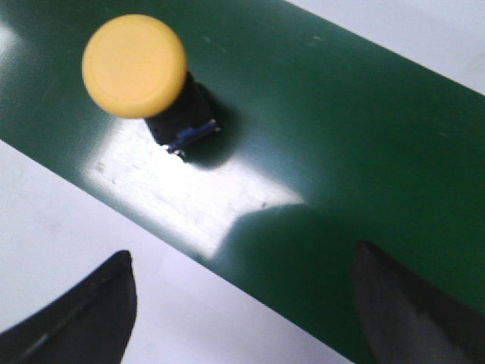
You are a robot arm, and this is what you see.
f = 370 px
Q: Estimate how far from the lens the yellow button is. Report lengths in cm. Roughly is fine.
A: 13
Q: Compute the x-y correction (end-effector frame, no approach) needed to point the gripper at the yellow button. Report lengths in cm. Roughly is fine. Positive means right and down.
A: -4, -6
